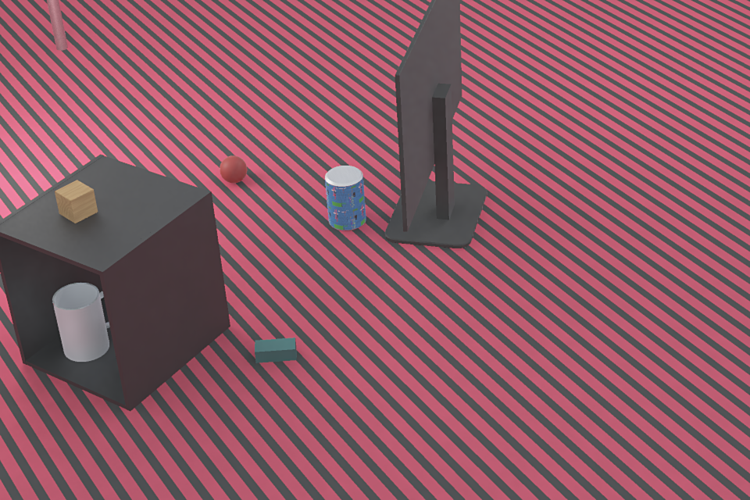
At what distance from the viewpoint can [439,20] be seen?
2.70 m

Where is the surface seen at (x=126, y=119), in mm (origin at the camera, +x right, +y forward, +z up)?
(-560, 3263, 294)

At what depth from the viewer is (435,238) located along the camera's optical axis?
278.4 centimetres

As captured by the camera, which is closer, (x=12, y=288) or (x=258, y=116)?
(x=12, y=288)

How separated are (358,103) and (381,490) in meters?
1.24

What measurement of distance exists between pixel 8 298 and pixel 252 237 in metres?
0.55

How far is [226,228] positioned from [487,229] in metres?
0.52

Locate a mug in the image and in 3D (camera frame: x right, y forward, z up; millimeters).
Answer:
(81,321), at (-503, 2485, -122)

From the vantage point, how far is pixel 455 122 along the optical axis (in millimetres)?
3169

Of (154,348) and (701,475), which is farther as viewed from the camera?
(154,348)

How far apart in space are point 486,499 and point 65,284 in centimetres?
86.7

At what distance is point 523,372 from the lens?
2457mm

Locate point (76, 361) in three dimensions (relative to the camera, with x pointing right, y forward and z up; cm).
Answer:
(-52.1, 253.5, -19.5)

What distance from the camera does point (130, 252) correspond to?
2.31 m

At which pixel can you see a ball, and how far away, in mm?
(233, 169), 2974 mm

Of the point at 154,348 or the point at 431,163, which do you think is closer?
the point at 154,348

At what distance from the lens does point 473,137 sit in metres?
3.11

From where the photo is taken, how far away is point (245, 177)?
302.7 centimetres

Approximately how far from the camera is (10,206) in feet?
9.79
